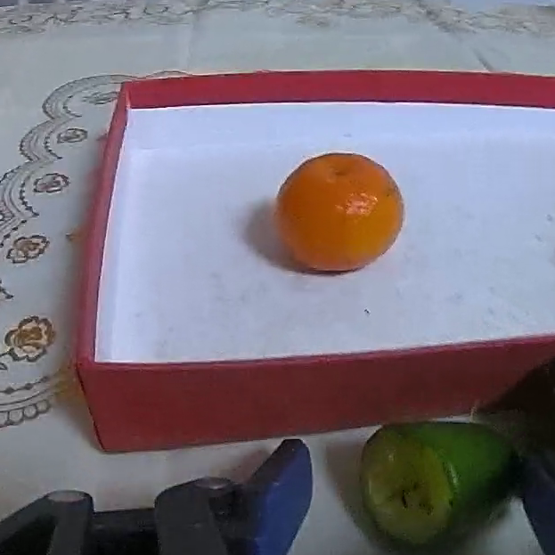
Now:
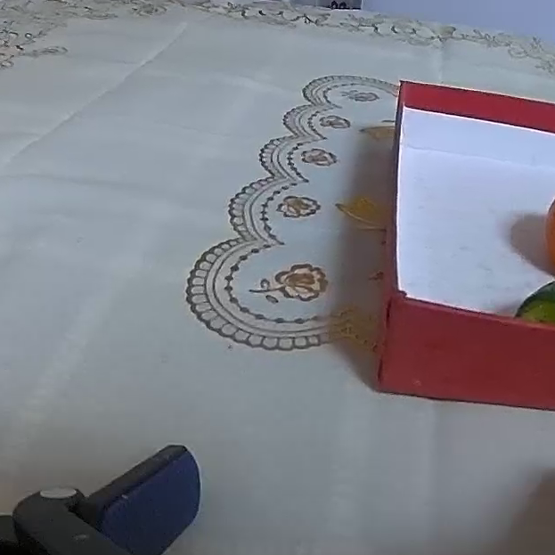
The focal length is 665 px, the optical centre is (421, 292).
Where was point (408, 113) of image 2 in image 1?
[133, 115]
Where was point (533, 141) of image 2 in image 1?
[273, 114]
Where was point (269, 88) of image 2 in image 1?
[8, 111]
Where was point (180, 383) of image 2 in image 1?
out of view
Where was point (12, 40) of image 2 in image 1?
out of view
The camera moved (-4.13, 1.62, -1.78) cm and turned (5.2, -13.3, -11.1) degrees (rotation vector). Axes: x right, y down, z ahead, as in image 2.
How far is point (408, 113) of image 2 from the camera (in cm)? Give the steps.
Match in image 1: (133, 115)
Lens distortion: too large to triangulate
Depth by eye ≈ 32.1 cm
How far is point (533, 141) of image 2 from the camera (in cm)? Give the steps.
Match in image 1: (273, 114)
Lens distortion: too large to triangulate
Depth by eye ≈ 33.1 cm
